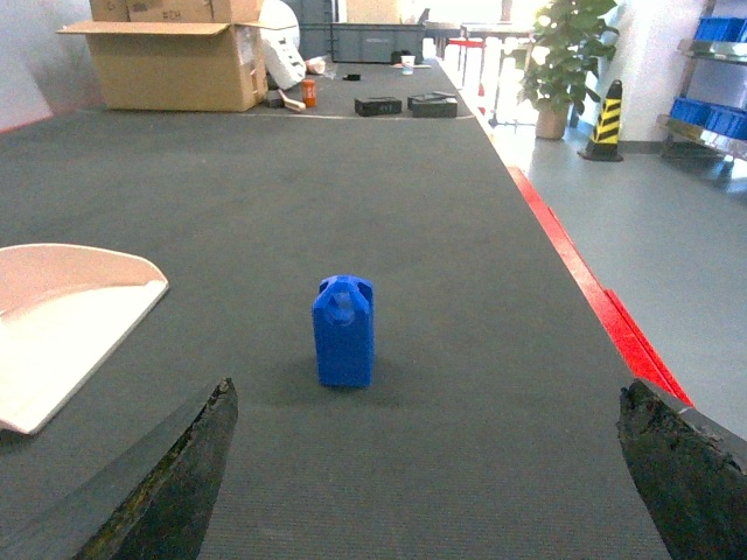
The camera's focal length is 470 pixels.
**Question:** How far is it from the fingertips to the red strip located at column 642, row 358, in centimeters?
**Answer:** ~41.5 centimetres.

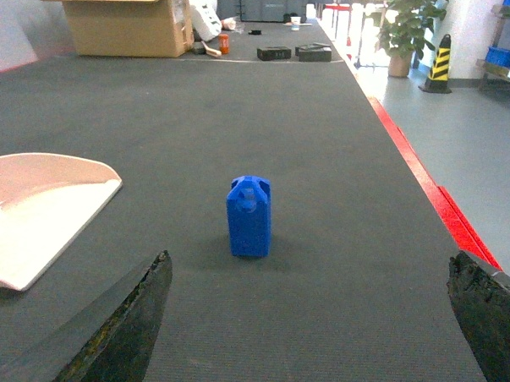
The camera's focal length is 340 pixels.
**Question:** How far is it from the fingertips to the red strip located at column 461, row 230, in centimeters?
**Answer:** ~42.4 centimetres.

